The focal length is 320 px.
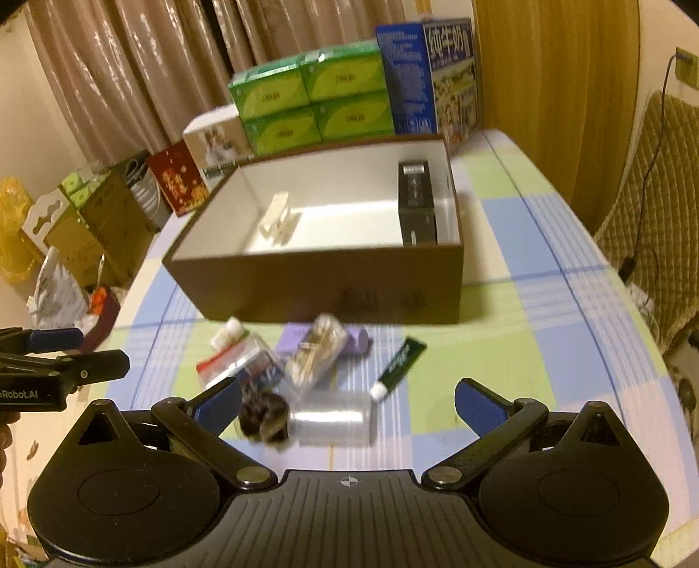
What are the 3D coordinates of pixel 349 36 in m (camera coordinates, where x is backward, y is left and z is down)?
(-1.050, -0.004, -1.129)

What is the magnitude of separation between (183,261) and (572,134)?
91.1cm

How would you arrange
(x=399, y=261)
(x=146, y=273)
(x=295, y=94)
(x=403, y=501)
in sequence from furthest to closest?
1. (x=146, y=273)
2. (x=295, y=94)
3. (x=399, y=261)
4. (x=403, y=501)

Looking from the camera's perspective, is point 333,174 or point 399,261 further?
point 333,174

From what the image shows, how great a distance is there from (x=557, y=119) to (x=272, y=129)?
26.73 inches

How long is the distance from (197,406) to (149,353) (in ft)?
1.369

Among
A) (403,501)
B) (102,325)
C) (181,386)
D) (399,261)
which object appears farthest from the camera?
(102,325)

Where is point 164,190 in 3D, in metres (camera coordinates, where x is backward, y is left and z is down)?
(-0.597, 0.399, -0.243)

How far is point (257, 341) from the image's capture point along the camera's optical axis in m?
0.325

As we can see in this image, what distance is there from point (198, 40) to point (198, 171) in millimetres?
1074

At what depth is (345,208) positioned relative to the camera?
1.749 feet

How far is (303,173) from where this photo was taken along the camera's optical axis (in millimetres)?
500

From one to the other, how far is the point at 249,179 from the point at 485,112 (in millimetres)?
538

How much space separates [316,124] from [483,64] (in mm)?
397

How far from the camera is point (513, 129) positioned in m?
0.630

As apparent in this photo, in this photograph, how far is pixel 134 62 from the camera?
0.996m

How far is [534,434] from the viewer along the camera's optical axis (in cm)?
7.1

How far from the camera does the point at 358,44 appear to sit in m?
0.430

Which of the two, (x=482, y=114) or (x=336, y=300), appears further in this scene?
(x=482, y=114)

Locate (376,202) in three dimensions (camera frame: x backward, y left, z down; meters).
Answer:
(-0.522, -0.047, -0.166)

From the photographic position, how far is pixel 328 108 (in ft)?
1.629

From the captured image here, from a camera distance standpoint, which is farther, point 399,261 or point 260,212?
point 260,212

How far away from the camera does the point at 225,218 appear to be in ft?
1.575
